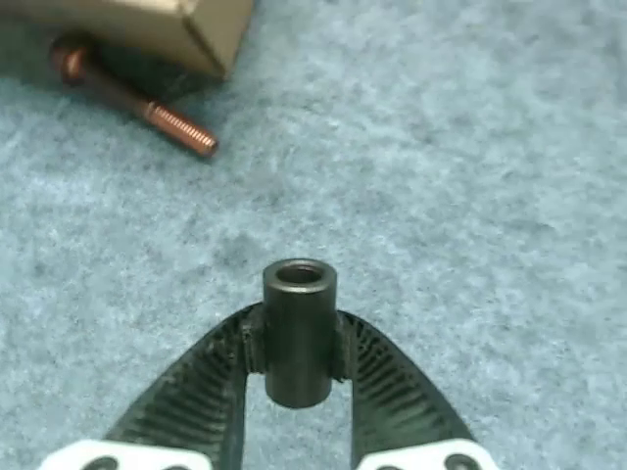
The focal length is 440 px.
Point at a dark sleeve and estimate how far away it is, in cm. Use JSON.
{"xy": [299, 313], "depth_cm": 10.5}
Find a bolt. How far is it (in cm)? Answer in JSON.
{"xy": [132, 98], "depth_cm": 17.9}
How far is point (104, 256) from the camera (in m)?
0.187
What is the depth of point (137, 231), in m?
0.186
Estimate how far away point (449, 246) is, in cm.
17.4
